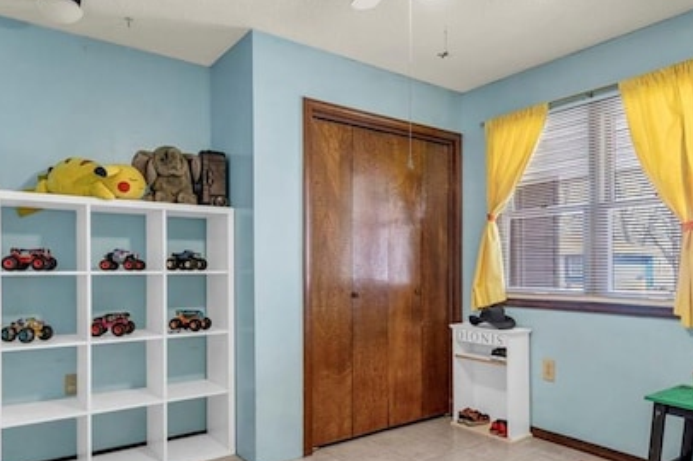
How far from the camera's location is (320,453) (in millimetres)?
3330

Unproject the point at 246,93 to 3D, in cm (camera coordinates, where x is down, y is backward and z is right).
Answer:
(-85, -341, -60)

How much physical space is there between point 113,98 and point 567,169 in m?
3.04

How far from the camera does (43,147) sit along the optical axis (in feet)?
11.1

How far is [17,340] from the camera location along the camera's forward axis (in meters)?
3.01

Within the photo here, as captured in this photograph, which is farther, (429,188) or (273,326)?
(429,188)

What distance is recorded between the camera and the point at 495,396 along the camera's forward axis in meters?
3.67

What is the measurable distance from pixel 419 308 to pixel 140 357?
199 cm

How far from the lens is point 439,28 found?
3149mm

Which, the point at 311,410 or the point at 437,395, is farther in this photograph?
the point at 437,395

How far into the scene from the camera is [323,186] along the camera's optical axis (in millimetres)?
3551

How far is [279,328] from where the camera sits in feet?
10.8

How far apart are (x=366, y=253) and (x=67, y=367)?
6.59 feet

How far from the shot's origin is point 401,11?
2972 mm

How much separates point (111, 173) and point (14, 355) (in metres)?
1.22

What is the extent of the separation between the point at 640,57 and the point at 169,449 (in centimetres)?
385

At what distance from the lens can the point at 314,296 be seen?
11.4ft

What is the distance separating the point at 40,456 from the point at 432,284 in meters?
2.81

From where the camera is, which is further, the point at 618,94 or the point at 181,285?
the point at 181,285

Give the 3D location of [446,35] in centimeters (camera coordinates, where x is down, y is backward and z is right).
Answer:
(-121, -323, 64)

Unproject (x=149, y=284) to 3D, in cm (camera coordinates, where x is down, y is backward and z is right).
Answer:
(36, -349, -125)
